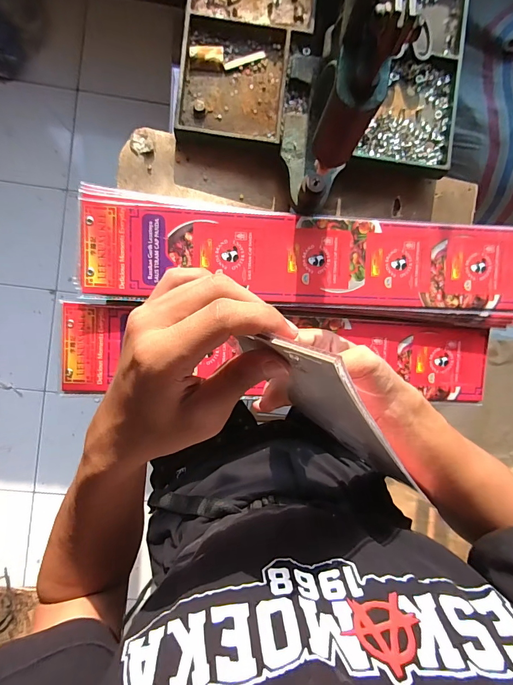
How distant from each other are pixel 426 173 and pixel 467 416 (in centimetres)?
93.3

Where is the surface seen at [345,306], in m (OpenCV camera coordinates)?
(0.117, -0.044, 0.483)

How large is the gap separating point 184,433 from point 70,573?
0.198 meters

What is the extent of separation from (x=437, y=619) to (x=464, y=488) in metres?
0.178

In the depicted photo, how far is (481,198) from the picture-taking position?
1.104 m

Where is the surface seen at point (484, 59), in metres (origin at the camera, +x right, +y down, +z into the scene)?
(0.597, -0.733, 1.028)

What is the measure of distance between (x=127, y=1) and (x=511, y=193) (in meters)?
1.370

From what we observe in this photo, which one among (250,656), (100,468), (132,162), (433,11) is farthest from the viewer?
(433,11)

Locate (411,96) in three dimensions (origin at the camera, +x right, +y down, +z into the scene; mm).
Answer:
(207, -325, 519)

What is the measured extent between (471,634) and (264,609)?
11.9cm

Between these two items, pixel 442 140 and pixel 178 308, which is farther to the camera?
pixel 442 140

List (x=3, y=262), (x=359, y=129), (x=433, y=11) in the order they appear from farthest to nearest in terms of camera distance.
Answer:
(x=3, y=262)
(x=433, y=11)
(x=359, y=129)

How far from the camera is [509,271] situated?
50.4cm

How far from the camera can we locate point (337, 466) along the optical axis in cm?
51.1

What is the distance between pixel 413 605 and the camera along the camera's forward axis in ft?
0.682

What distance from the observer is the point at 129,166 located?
19.00 inches

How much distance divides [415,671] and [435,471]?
0.672 feet

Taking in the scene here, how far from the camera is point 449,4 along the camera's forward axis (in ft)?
1.758

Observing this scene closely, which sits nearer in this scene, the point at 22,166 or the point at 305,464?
the point at 305,464

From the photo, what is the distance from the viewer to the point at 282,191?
0.503 m

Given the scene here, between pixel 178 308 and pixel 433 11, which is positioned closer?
pixel 178 308

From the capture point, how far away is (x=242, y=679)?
16.7 cm

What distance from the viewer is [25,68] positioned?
1.244 metres
